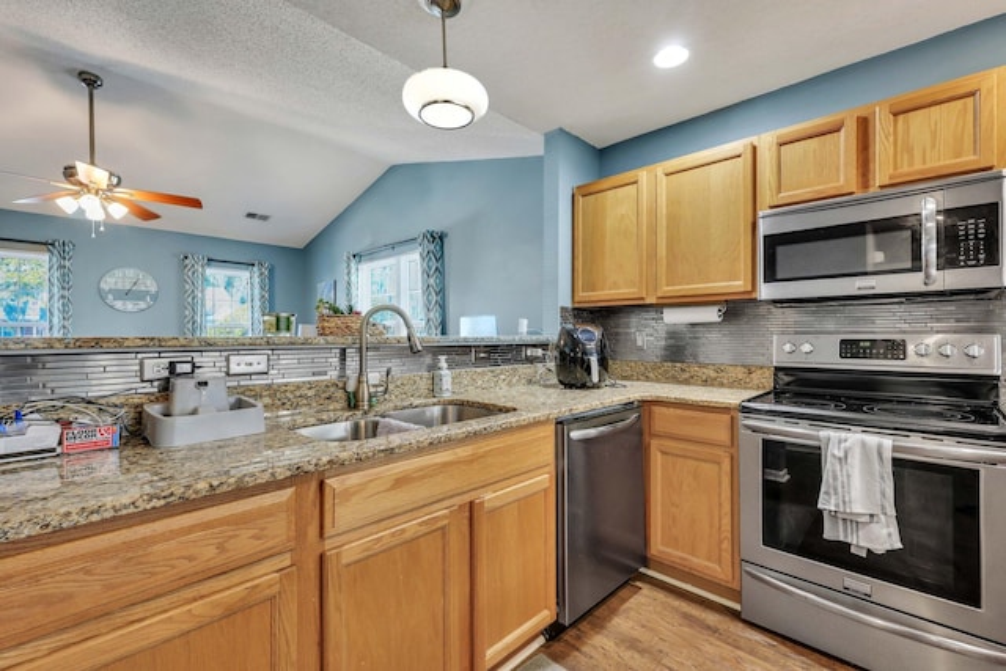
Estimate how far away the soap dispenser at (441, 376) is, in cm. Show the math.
Opposite edges: (442, 355), (442, 397)
Real span ≈ 18.8 cm
Span in the image = 397 − 355 = 42 px
Focal length ≈ 440 px
Distance from the camera = focal length × real span ÷ span in the image = 440 × 18.8 ÷ 42 = 197.0 cm
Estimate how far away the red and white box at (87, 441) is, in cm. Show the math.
Opposite edges: (60, 440), (120, 438)
Real span ≈ 14.4 cm
Span in the image = √((120 − 60)² + (440 − 438)²) = 60 px
Distance from the camera = focal length × real span ÷ span in the image = 440 × 14.4 ÷ 60 = 105.6 cm
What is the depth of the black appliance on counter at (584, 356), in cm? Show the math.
Opposite edges: (582, 323), (582, 388)
Real span ≈ 33.5 cm
Span in the image = 388 − 323 = 65 px
Distance from the camera = focal length × real span ÷ span in the image = 440 × 33.5 ÷ 65 = 226.8 cm
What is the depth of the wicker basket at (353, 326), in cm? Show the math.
Opposite edges: (316, 326), (384, 326)
Real span ≈ 30.6 cm
Span in the image = 384 − 316 = 68 px
Distance from the camera = focal length × real span ÷ span in the image = 440 × 30.6 ÷ 68 = 198.0 cm
